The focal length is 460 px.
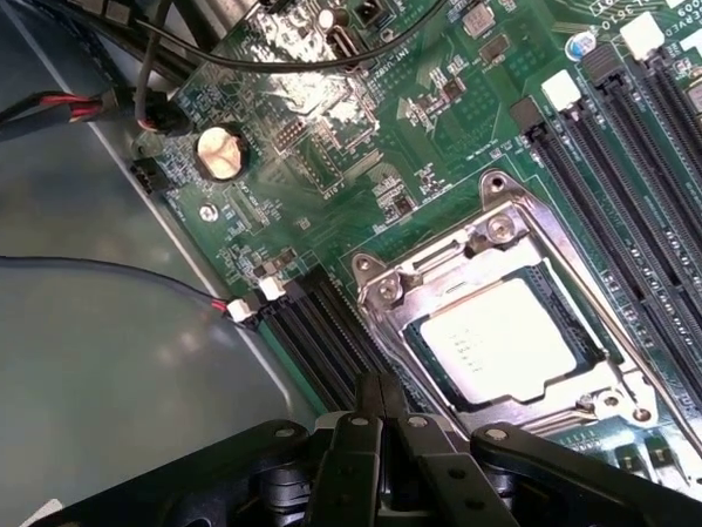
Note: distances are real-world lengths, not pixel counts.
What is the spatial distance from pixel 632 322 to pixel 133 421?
165 millimetres

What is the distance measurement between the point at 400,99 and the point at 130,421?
0.137 metres

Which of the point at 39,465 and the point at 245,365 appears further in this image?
the point at 245,365

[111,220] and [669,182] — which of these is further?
[111,220]

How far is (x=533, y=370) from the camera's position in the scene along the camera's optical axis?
161 millimetres

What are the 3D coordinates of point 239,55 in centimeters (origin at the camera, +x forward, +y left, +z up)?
(16.6, 4.0, 7.6)

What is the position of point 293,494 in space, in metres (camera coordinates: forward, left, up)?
(0.102, 0.013, -0.052)

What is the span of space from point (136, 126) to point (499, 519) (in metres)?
0.197

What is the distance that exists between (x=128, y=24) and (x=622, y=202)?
0.509 ft

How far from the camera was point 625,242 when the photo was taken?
14.1 cm

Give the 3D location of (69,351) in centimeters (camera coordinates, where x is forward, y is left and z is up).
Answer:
(14.3, 8.9, -2.8)

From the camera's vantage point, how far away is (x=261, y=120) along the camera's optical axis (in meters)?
0.172

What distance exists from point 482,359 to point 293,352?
80 mm

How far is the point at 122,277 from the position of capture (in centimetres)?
17.0

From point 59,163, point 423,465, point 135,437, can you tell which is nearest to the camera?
point 423,465

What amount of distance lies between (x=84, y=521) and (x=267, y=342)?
135 mm

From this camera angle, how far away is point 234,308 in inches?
7.26

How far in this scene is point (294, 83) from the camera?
163mm

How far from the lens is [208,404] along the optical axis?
0.174 meters

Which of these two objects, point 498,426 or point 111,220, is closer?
point 498,426

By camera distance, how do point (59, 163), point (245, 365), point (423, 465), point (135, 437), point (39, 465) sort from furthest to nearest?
1. point (245, 365)
2. point (59, 163)
3. point (135, 437)
4. point (39, 465)
5. point (423, 465)

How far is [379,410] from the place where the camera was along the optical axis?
126mm

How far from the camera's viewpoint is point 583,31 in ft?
0.421
